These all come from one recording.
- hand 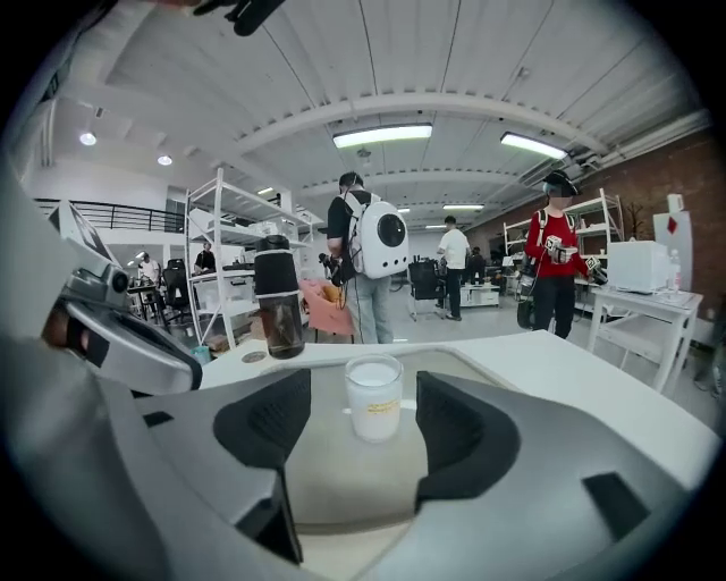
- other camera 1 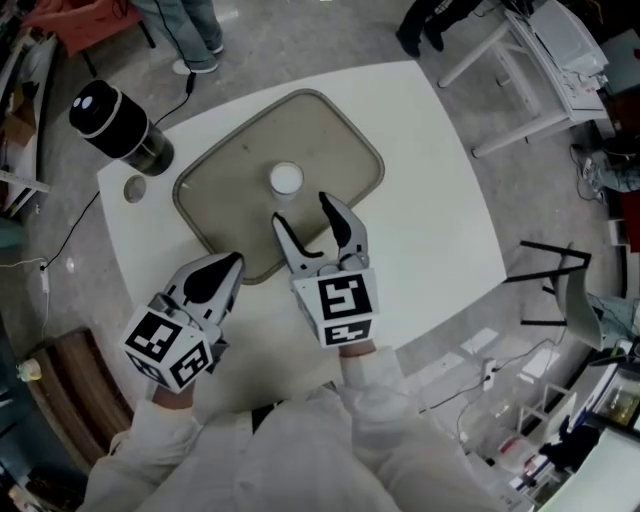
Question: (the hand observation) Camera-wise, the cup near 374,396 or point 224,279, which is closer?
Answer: the cup near 374,396

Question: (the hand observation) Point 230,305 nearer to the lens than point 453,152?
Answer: yes

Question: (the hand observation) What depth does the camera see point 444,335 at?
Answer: ~2.20 m

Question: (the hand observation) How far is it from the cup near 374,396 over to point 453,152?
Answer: ~3.80 m

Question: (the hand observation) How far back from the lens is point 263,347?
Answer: ~0.40 m

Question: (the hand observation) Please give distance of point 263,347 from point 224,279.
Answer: ~1.46 m

